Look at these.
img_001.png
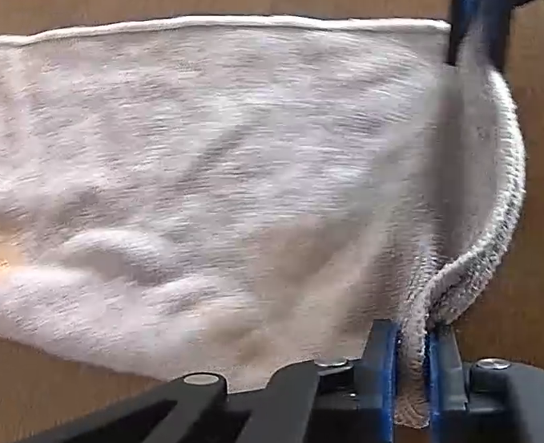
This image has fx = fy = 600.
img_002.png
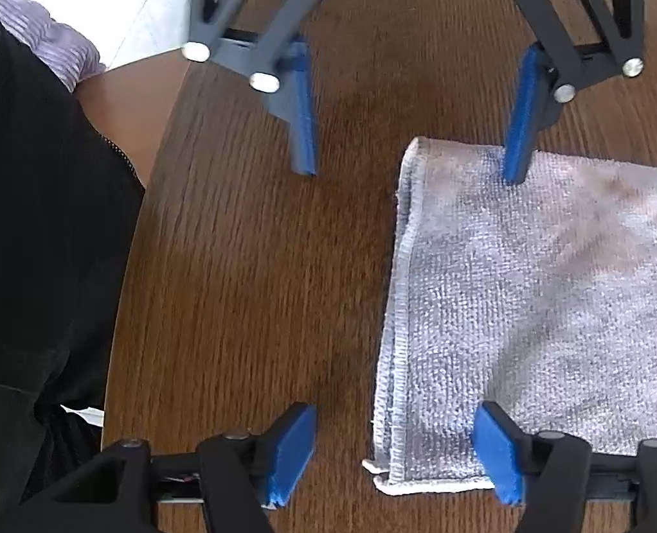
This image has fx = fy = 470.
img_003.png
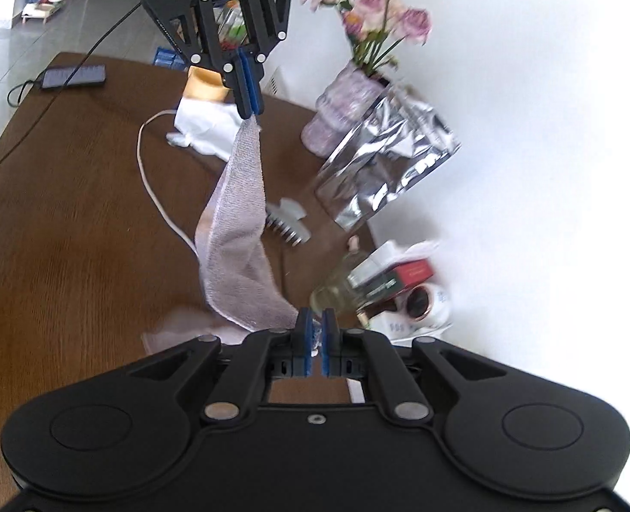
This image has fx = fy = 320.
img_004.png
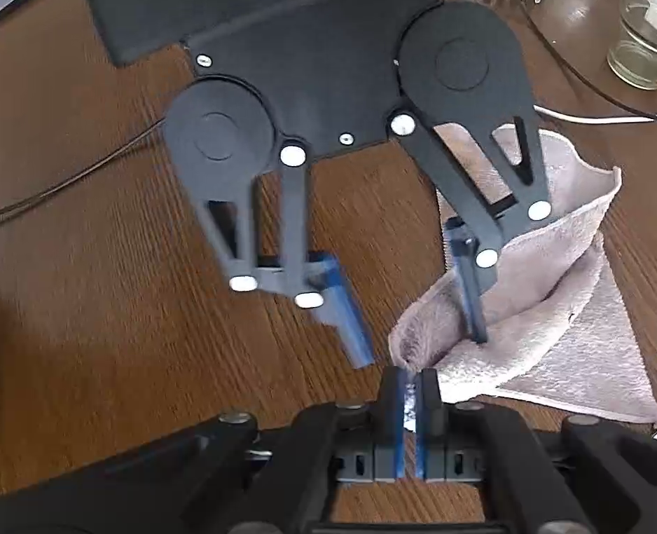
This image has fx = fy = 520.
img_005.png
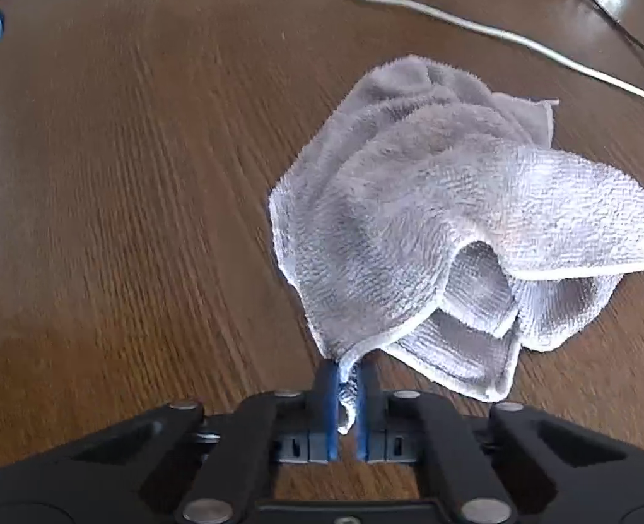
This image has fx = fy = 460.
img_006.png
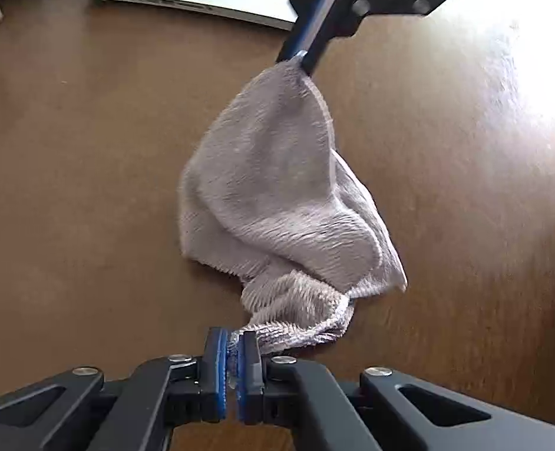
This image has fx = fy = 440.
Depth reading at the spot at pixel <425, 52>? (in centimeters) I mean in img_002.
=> 22.9
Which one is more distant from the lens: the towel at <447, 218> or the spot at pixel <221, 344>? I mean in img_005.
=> spot at pixel <221, 344>
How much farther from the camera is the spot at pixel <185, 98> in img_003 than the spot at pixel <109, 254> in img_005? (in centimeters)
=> 36.8
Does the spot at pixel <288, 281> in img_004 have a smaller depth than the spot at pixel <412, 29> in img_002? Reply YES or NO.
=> YES
